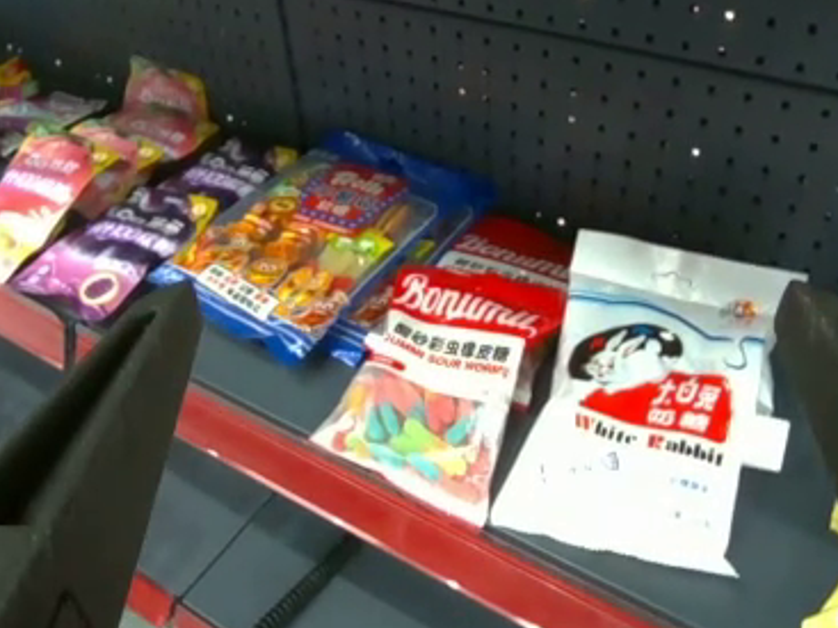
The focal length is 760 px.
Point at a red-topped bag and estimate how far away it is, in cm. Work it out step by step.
Location: (416, 423)
Edge pixels: (368, 342), (510, 404)
Size in the image = √((510 − 368)² + (404 − 342)²) = 155 px
Physical size ≈ 10.7 cm
Distance = focal length × physical size / size in the image = 760 × 10.7 / 155 = 52.5 cm
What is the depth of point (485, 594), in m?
0.462
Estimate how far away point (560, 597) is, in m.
0.435
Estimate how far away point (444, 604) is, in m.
0.834
